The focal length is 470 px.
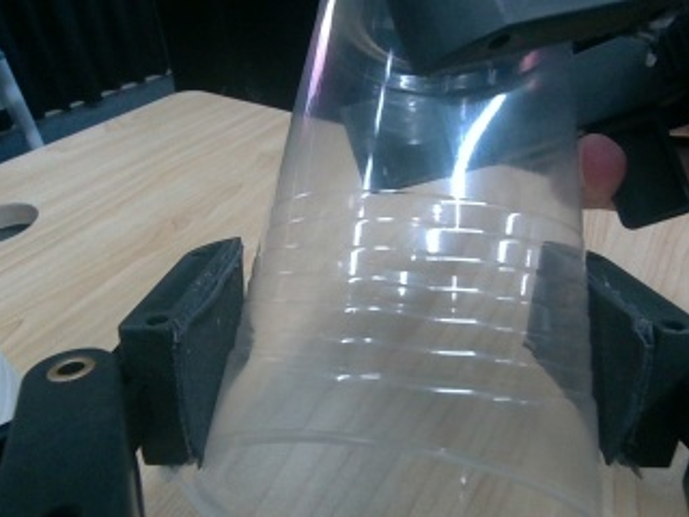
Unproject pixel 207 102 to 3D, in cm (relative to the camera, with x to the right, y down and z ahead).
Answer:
(-13.9, -15.9, 47.5)

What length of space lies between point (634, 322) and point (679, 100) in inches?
3.74

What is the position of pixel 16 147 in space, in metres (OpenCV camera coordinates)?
(-1.219, -0.412, 1.729)

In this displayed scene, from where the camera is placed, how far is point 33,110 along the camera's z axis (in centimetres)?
198.9

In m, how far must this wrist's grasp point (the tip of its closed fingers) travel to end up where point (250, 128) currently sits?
0.348

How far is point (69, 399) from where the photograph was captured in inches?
2.38

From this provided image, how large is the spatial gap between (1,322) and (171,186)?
14.5cm

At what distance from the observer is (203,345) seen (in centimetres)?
7.6

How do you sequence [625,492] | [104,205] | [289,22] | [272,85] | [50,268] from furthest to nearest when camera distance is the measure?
[272,85] > [289,22] > [104,205] > [50,268] > [625,492]

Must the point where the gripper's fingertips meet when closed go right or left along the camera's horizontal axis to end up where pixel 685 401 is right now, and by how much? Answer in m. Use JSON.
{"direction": "right", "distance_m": 0.041}

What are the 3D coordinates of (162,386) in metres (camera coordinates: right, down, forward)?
(-0.028, 0.019, 0.071)

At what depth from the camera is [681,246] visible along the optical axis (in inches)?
11.01

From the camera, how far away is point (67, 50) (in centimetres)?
202.2

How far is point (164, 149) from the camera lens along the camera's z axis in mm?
392

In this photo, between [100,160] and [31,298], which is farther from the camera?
[100,160]

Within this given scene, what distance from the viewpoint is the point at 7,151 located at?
170.9 cm

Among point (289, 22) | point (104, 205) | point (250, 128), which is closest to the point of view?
point (104, 205)

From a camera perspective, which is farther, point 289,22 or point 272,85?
point 272,85

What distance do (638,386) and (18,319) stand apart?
10.78 inches

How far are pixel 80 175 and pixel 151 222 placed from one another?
0.102 meters

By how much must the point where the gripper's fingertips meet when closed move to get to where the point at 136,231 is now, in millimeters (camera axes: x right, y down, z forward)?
(-144, -25, 187)

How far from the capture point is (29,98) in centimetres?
195.8

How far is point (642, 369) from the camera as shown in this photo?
0.221ft

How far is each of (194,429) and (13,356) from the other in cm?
20.1

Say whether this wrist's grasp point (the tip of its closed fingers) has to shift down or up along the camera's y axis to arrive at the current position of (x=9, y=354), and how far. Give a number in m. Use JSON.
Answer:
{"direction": "down", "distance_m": 0.038}

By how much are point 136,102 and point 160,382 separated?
2.400 meters

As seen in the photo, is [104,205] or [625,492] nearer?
[625,492]
